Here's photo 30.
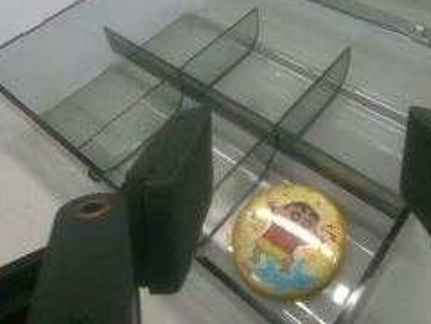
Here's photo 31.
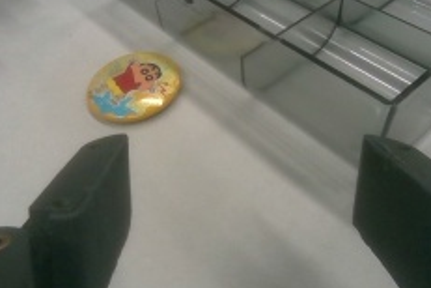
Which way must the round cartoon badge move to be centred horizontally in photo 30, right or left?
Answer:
left
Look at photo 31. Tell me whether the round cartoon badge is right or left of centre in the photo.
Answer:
left
